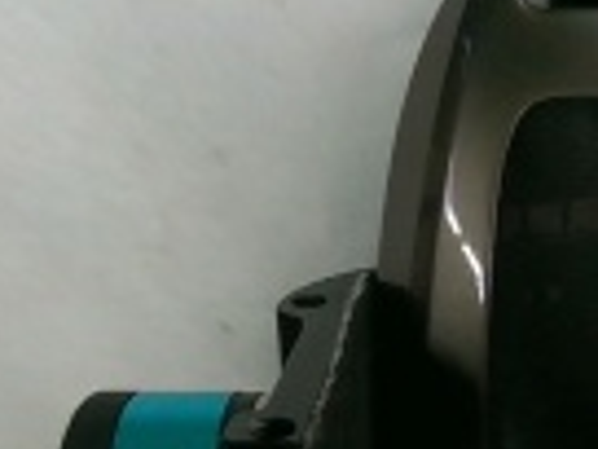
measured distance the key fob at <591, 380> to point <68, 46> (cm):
7.6
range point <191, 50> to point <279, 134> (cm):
1.5
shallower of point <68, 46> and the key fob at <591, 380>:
key fob at <591, 380>
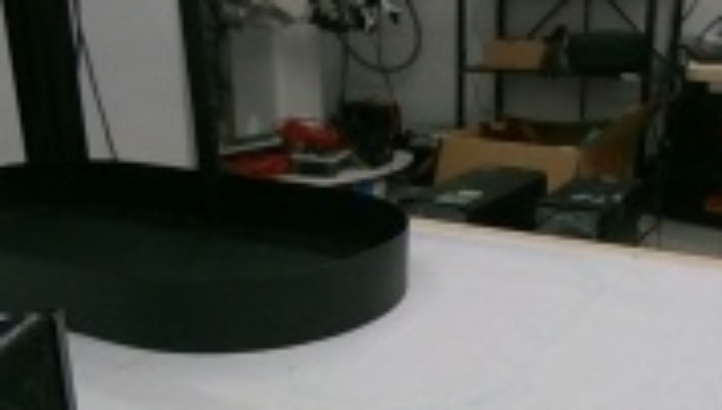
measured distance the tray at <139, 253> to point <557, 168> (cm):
224.6
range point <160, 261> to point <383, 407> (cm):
19.4
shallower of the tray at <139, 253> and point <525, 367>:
point <525, 367>
